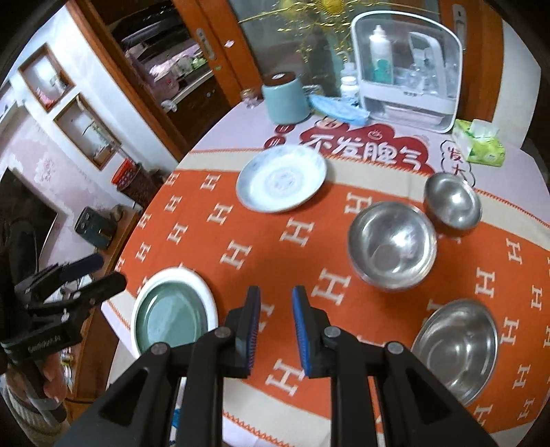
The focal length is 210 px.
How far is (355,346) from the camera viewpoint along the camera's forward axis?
0.223 ft

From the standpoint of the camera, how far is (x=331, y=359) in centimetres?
6.9

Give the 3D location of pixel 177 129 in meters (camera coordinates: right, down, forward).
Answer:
(-0.675, -0.733, 1.193)

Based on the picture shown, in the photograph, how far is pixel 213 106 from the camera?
4.615 feet

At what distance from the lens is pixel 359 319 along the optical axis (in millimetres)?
257

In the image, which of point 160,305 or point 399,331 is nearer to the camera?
point 399,331

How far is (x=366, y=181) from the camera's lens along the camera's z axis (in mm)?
358

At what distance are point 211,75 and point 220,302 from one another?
1710 mm

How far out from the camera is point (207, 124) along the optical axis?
1416 millimetres

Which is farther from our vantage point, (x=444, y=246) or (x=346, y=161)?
(x=346, y=161)

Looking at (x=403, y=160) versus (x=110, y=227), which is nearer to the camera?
(x=403, y=160)

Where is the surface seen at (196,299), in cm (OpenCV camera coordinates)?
(-13.6, 10.7, 32.9)

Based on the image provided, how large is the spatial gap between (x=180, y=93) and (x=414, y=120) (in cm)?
142.8

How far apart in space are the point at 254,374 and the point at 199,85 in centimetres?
172.4

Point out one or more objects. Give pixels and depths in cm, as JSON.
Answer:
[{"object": "orange cloth", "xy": [241, 220], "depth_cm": 40.0}]

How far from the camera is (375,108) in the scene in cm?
41.3

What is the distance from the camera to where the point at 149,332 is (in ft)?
1.096

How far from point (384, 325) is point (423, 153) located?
1.203 ft
